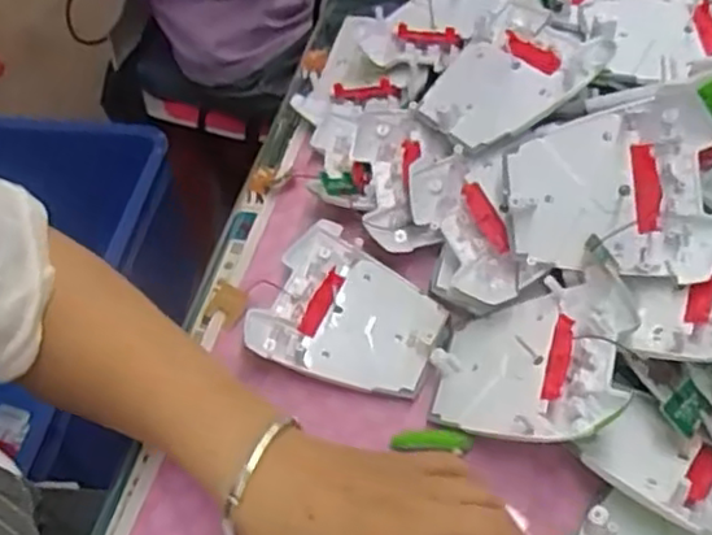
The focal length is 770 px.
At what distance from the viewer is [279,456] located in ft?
1.165

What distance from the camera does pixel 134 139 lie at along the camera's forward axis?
898 mm

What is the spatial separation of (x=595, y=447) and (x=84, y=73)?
187.0cm

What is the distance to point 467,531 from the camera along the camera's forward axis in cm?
33.7

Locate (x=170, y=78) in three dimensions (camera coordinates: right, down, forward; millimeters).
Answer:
(-240, -244, 987)

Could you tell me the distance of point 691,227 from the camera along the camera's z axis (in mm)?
423

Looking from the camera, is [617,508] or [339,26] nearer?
[617,508]

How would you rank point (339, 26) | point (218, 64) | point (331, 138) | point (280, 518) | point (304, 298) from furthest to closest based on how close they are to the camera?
point (218, 64)
point (339, 26)
point (331, 138)
point (304, 298)
point (280, 518)

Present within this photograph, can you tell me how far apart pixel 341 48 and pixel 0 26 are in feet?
5.421

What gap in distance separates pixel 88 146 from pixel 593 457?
0.711m

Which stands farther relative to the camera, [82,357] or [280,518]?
[82,357]

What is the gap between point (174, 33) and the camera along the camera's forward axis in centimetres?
89.9

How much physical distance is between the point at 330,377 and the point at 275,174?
0.182m

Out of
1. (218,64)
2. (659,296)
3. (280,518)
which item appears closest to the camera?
(280,518)

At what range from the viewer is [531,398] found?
1.315ft

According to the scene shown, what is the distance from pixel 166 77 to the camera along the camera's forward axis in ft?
3.237

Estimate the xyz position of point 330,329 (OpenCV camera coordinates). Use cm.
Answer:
(-1.6, 3.7, 46.4)

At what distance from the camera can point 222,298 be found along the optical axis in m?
0.492

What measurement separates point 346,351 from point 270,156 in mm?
186

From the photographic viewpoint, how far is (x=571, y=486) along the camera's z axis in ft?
1.335

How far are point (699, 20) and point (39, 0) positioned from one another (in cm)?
189.5

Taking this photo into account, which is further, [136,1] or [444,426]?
[136,1]

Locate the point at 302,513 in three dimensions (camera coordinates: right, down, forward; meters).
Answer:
(-0.023, 0.107, 0.335)
